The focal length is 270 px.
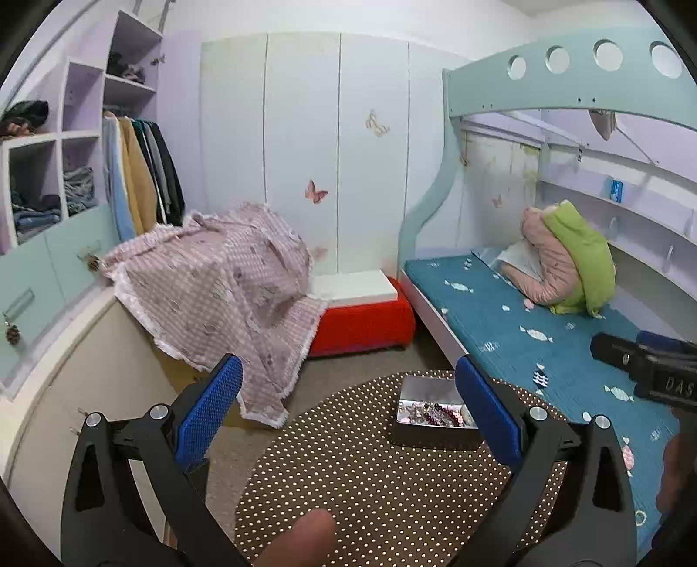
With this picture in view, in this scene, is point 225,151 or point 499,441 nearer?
point 499,441

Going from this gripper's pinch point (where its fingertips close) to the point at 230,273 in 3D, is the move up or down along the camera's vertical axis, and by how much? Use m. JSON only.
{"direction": "up", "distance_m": 0.058}

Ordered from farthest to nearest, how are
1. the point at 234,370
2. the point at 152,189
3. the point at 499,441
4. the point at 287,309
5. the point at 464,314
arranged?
1. the point at 287,309
2. the point at 464,314
3. the point at 152,189
4. the point at 234,370
5. the point at 499,441

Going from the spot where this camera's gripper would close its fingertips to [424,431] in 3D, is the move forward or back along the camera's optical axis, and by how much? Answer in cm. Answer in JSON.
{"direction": "forward", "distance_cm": 18.8}

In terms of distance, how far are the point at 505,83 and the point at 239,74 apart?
129.6cm

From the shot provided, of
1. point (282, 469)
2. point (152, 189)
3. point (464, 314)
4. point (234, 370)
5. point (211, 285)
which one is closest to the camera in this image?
point (234, 370)

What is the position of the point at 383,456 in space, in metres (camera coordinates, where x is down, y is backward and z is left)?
(0.261, -0.334, -0.052)

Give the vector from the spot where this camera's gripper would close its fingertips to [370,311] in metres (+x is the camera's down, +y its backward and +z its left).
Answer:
(0.119, -1.238, -0.111)

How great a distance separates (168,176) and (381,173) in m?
1.13

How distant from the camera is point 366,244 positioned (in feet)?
5.22

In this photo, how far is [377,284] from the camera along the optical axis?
58.57 inches

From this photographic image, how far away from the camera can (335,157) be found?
4.378 feet

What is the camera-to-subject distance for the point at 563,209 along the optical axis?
105.7cm

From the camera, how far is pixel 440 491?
0.886 feet

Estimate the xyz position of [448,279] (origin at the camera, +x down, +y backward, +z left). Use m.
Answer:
(-0.007, -1.433, -0.562)

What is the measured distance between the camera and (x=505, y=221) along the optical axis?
1.66 meters

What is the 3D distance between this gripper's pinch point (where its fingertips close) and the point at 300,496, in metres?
0.30

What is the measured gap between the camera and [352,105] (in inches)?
47.90

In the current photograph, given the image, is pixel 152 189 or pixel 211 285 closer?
pixel 211 285

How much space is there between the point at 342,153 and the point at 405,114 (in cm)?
43.7

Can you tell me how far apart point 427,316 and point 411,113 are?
113.4cm

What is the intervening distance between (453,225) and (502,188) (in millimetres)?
482

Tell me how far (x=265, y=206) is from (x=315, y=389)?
3.213 ft

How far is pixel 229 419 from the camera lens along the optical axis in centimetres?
101.3

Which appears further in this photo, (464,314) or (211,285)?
(464,314)

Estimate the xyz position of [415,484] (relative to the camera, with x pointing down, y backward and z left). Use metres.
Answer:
(0.285, -0.287, -0.095)

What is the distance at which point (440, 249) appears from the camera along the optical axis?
1.68 m
